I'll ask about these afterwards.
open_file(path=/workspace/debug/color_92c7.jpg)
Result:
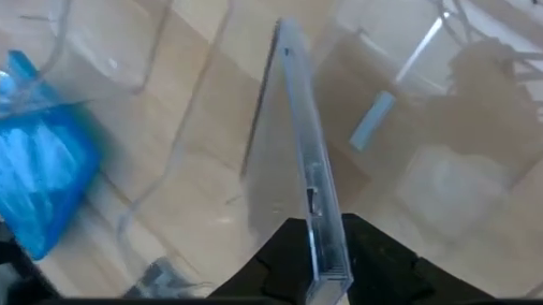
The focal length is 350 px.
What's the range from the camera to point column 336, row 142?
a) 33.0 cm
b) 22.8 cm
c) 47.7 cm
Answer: b)
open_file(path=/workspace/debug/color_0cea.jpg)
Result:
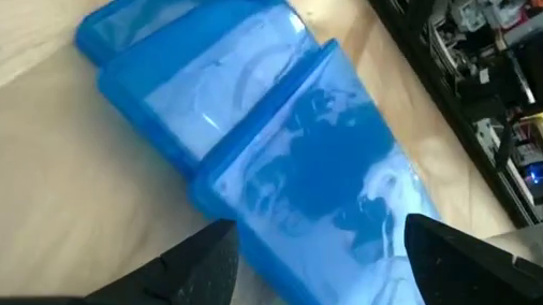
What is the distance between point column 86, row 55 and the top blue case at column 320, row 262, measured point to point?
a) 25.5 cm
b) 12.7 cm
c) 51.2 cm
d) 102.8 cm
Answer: b)
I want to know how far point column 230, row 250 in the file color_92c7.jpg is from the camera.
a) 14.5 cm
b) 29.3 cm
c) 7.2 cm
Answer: b)
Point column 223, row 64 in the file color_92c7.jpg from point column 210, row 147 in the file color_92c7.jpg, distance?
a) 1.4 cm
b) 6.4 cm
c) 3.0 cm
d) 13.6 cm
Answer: b)
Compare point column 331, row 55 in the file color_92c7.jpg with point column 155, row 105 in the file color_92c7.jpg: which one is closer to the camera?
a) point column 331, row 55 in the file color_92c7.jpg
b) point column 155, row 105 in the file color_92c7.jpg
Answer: a)
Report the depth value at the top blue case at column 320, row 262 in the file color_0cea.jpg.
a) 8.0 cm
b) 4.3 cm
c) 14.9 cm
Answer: c)
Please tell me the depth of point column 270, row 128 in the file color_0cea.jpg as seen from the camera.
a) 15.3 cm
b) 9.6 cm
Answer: a)
